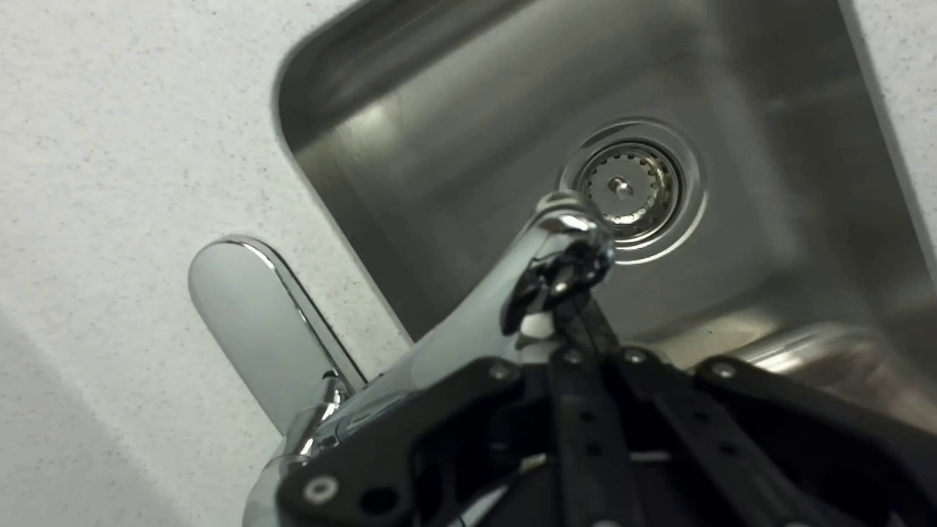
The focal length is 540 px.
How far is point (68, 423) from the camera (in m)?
0.330
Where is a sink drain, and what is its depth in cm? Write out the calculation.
Pixel: (632, 167)
Opposite edges: (598, 132), (681, 241)
Size in the image = sqrt((681 - 598)^2 + (241 - 132)^2) = 137 px
True size: about 11.5 cm
Depth = focal length * true size / size in the image = 540 * 11.5 / 137 = 45.3 cm
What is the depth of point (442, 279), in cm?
45.5
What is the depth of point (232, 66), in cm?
27.1
